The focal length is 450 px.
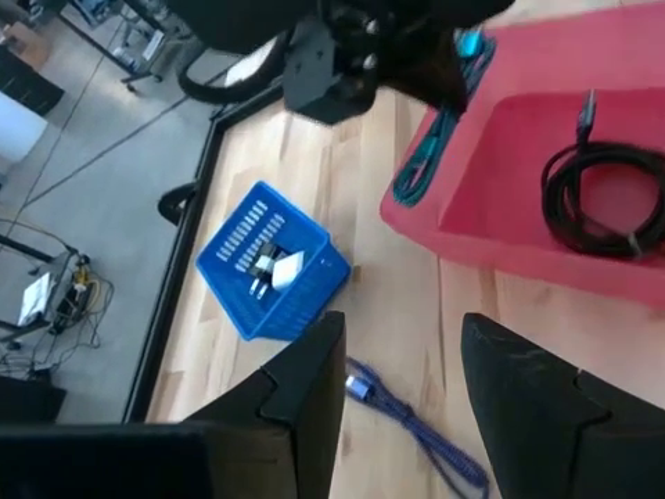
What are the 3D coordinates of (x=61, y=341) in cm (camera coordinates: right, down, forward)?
(-162.0, 55.5, 278.7)

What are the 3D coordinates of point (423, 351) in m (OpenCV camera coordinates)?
(0.069, 0.077, 0.335)

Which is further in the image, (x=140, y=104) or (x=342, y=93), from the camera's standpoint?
(x=140, y=104)

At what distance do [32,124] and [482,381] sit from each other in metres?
5.83

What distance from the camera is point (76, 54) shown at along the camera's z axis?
5.25 meters

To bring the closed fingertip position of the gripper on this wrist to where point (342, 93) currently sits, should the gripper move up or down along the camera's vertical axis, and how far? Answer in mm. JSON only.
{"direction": "up", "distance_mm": 100}

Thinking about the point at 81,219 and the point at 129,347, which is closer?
the point at 129,347

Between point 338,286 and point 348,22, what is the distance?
9.34 inches

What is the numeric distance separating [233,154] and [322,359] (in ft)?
2.08

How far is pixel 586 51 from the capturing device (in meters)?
0.33

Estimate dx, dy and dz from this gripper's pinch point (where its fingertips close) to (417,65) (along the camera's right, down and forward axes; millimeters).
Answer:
(33, -128, 153)

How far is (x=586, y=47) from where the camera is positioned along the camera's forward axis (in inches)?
12.73

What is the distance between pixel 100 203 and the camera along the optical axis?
3.46m

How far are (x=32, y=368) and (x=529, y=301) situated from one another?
321.0 cm

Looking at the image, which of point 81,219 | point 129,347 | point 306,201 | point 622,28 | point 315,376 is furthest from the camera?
point 81,219

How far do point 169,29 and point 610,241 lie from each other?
4278 millimetres

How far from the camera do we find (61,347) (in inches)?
108.56

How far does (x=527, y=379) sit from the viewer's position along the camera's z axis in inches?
2.75

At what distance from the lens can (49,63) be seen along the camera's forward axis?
5134 mm

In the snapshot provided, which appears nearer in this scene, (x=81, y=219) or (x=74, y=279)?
(x=74, y=279)

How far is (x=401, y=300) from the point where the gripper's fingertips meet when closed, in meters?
0.27

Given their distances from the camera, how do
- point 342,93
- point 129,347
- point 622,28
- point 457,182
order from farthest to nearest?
point 129,347 > point 457,182 > point 622,28 > point 342,93

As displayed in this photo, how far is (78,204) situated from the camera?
3.73 metres

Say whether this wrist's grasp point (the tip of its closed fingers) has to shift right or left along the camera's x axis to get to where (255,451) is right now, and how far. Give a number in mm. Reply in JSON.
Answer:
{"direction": "left", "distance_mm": 25}

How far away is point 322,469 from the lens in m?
0.08

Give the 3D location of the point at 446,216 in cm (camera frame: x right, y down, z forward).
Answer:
(9.8, -2.8, 37.9)

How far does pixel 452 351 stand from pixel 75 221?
390.1 centimetres
